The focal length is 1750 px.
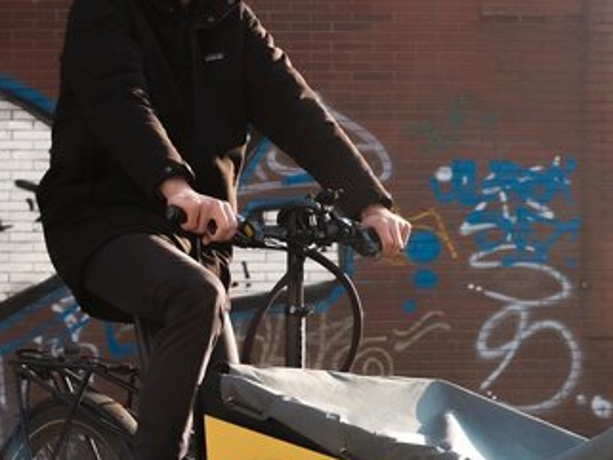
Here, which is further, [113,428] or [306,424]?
[113,428]

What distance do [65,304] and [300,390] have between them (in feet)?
27.8

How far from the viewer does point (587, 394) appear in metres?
12.3

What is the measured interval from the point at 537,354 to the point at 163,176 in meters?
8.27

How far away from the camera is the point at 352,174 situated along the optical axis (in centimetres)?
474

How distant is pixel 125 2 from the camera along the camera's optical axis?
4.70 m

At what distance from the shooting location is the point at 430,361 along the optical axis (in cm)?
1235

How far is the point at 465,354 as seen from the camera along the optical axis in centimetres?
1233

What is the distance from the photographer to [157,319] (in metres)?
4.49

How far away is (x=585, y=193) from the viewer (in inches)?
487

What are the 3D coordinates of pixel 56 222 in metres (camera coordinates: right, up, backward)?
(-0.67, 0.02, -4.79)

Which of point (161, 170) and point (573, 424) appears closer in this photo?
point (161, 170)

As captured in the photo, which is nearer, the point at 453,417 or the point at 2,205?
the point at 453,417

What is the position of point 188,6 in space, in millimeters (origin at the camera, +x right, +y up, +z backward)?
(-318, 604, -4777)

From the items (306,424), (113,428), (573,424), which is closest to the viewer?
(306,424)

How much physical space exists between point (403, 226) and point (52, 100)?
8383 mm

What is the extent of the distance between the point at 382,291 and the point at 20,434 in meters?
7.33

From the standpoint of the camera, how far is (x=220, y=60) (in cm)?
477

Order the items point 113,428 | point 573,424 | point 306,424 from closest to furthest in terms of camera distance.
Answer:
point 306,424 → point 113,428 → point 573,424

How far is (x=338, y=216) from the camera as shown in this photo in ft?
14.7

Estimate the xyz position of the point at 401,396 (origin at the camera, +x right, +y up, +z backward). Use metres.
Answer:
(0.24, -0.41, -4.34)

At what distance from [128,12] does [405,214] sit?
7.91 m

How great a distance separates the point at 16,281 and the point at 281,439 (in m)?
8.67
